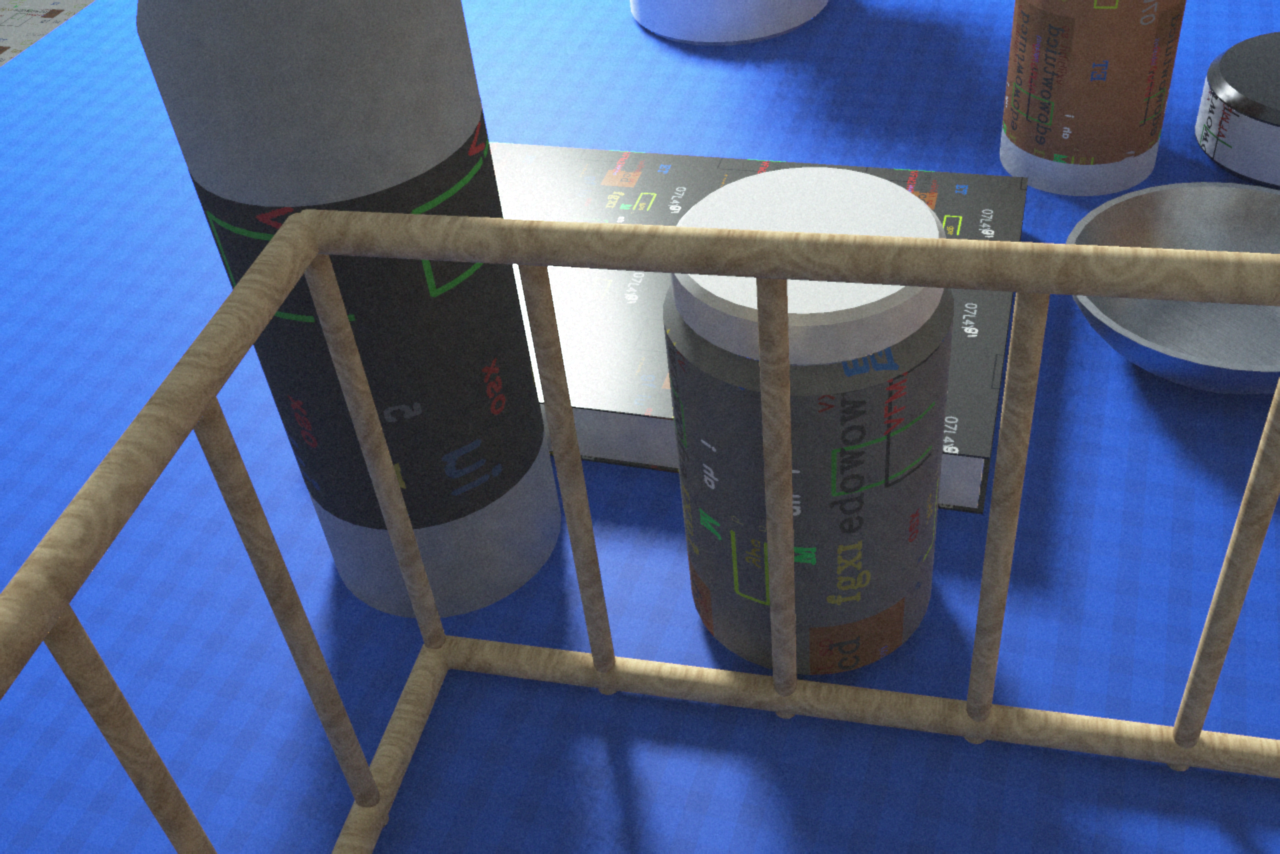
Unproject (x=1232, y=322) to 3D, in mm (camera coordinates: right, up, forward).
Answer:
(214, 38, 466)

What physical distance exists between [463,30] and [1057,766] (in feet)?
0.80

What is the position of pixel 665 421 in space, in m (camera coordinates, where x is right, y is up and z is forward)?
(0.008, 0.002, 0.428)

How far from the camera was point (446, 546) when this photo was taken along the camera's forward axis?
382 millimetres

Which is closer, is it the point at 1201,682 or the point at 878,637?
the point at 1201,682

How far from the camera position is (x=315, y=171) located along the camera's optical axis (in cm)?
29.7

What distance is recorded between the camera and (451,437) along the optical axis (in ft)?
1.18

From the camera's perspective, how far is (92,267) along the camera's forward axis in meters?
0.57

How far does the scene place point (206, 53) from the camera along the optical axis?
0.922 ft

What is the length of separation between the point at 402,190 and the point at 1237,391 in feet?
0.92

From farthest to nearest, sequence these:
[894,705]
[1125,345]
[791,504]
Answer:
[1125,345] → [894,705] → [791,504]

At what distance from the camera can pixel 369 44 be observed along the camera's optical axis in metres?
0.28

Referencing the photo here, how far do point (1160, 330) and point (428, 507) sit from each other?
0.27 m

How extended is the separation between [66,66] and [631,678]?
0.57m

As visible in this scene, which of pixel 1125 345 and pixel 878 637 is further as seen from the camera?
pixel 1125 345

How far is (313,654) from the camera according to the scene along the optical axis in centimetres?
30.0

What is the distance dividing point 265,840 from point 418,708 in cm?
5.3

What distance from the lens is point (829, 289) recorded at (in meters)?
0.29

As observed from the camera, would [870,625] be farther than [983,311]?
No

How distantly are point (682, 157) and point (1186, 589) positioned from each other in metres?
0.27

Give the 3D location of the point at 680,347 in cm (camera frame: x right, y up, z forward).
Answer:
(1.0, 1.9, 31.3)

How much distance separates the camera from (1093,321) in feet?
1.44

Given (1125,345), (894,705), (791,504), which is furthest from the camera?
(1125,345)
